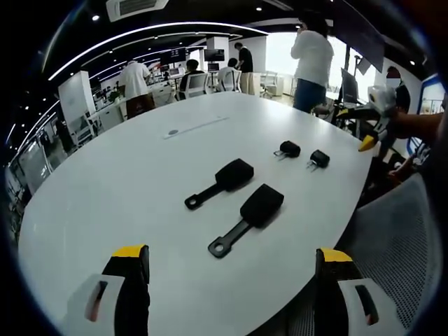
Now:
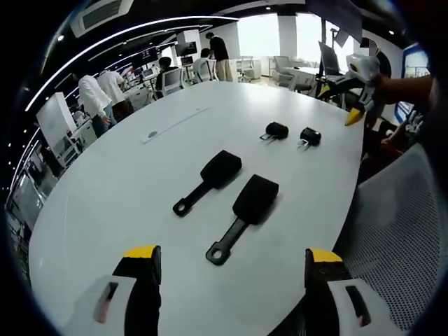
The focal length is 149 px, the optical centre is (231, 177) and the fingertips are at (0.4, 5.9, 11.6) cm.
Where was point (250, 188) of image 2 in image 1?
[258, 195]
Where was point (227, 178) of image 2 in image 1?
[238, 183]
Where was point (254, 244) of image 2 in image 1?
[255, 244]
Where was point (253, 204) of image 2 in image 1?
[258, 209]
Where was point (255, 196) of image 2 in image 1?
[261, 202]
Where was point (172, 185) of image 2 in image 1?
[186, 181]
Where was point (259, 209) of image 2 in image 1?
[263, 215]
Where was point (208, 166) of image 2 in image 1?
[223, 170]
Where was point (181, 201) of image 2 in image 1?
[193, 196]
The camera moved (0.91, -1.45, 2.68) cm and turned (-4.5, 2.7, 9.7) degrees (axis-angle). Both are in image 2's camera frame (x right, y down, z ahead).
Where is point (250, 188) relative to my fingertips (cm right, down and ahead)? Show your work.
In image 1: (258, 195)
Lens distortion: small
With the camera's turn undone = (258, 195) rotated by (4.5, -2.7, -9.7) degrees = (252, 179)
Disparity in y = 179 - 188 = -9 px, too small to triangulate
Depth by eye ~ 23.2 cm
Right of the camera ~ 3.1 cm
Down from the camera ~ 1.8 cm
From the fingertips = (right, down, depth) - fingertips = (3.1, 1.8, 23.2) - (0.4, 5.9, 11.6) = (2.7, -4.1, 11.6) cm
Would closing now pinch that exact spot? no
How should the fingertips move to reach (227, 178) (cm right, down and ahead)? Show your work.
In image 1: (238, 183)
Lens distortion: small
With the camera's turn undone = (238, 183) rotated by (4.5, -2.7, -9.7) degrees = (231, 171)
Disparity in y = 171 - 178 = -7 px, too small to triangulate
Depth by eye ~ 27.7 cm
Right of the camera = (x - centre x) * depth / focal length = (227 - 231) * 27.7 / 149 = -0.7 cm
Down from the camera = (y - centre y) * depth / focal length = (178 - 177) * 27.7 / 149 = 0.2 cm
From the fingertips = (right, down, depth) - fingertips = (-0.7, 0.2, 27.7) - (0.4, 5.9, 11.6) = (-1.1, -5.7, 16.1) cm
Would closing now pinch that exact spot? no
